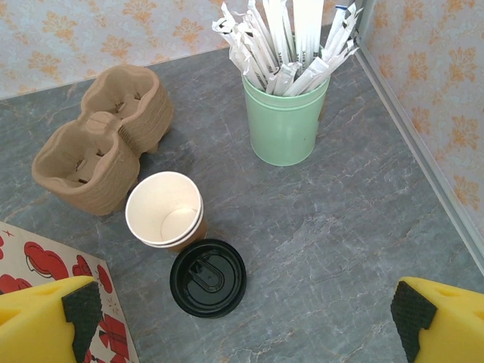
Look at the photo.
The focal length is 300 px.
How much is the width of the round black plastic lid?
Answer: 3.6 inches
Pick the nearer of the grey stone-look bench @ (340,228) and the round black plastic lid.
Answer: the round black plastic lid
